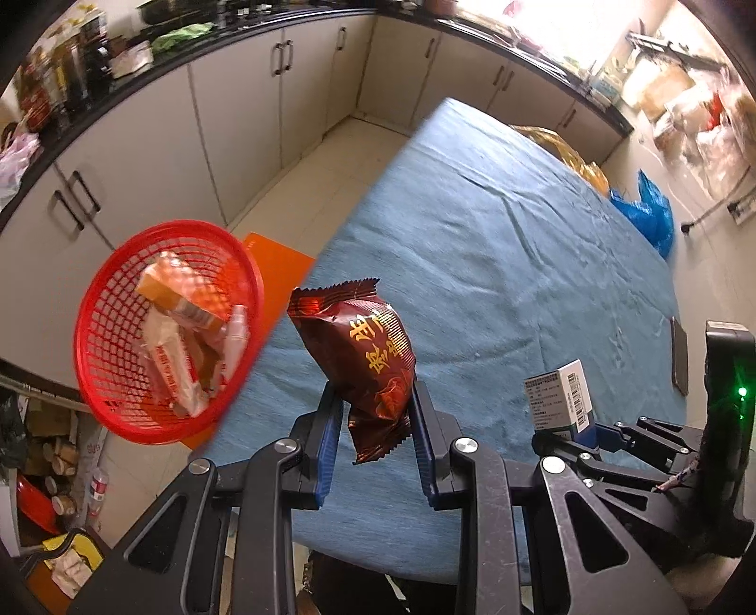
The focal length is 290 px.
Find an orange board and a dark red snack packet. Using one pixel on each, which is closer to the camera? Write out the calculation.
Orange board: pixel (279, 258), depth ≈ 43.8 cm
Dark red snack packet: pixel (364, 350), depth ≈ 9.8 cm
Comparison: 9.8 < 43.8
Answer: dark red snack packet
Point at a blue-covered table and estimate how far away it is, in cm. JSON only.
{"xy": [496, 246], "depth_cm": 30.1}
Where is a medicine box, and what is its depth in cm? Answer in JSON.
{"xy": [562, 395], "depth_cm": 15.3}
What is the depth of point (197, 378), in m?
0.265
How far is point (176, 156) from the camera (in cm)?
55.4
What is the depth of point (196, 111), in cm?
51.9
